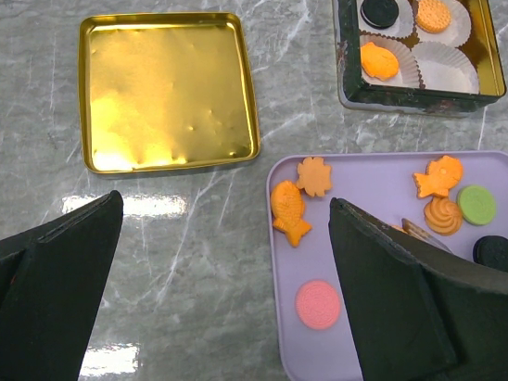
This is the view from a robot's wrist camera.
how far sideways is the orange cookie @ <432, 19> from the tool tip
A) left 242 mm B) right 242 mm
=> B) right 242 mm
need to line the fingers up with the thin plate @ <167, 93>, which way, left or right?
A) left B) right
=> A) left
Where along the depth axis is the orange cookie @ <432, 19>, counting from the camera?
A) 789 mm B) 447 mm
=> B) 447 mm
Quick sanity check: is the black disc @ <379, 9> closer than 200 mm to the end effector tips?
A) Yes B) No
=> B) No
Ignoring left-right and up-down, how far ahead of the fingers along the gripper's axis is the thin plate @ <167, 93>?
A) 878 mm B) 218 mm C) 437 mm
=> B) 218 mm
